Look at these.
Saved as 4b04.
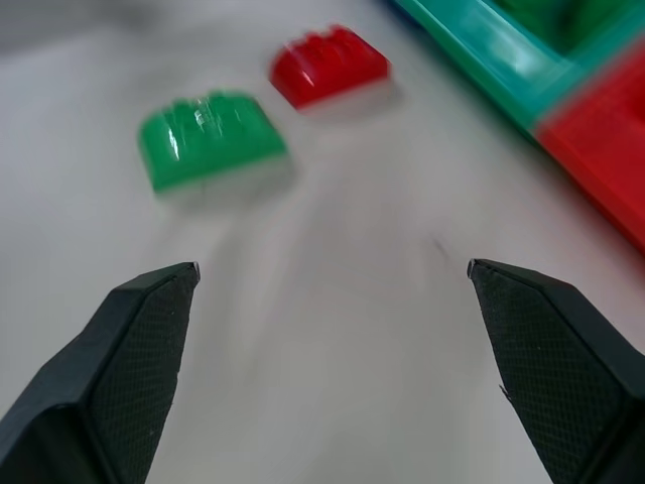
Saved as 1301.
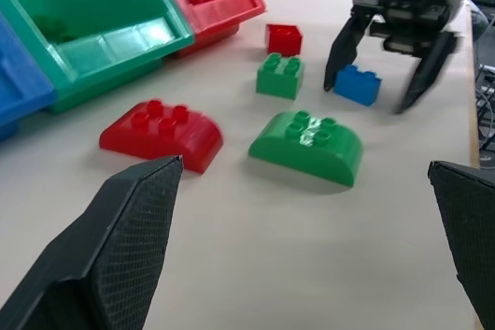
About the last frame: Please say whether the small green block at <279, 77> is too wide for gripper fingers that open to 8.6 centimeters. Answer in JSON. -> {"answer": false}
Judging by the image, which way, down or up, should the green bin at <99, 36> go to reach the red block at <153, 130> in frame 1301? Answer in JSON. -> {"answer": "down"}
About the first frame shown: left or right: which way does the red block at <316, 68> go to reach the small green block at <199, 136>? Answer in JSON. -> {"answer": "left"}
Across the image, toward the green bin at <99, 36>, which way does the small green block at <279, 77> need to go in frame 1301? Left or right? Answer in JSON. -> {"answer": "left"}
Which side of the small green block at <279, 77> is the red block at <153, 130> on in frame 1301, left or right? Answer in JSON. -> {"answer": "left"}
